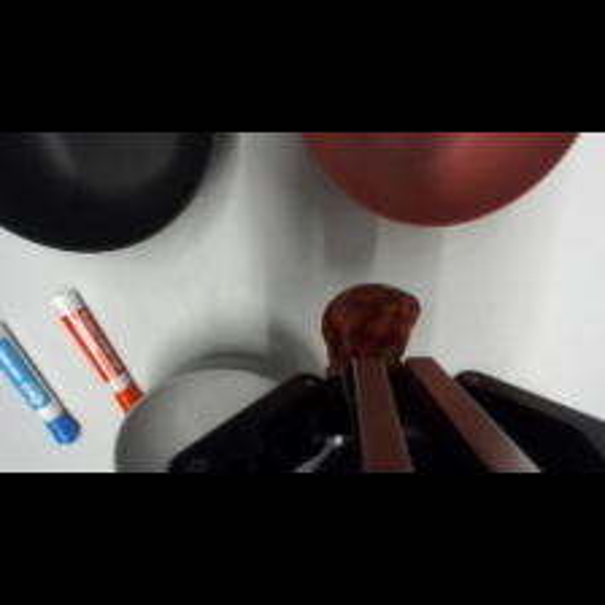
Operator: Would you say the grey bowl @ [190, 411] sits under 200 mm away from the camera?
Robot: no
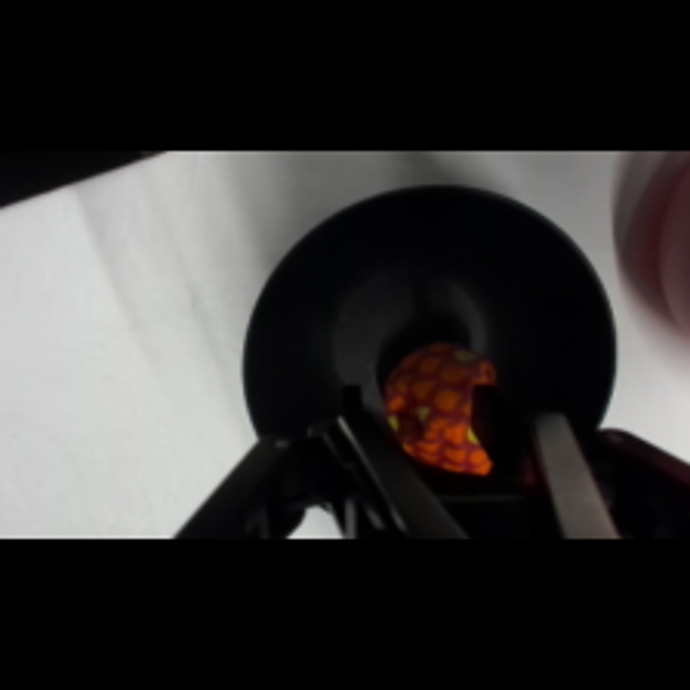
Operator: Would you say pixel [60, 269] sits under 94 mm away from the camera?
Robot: no
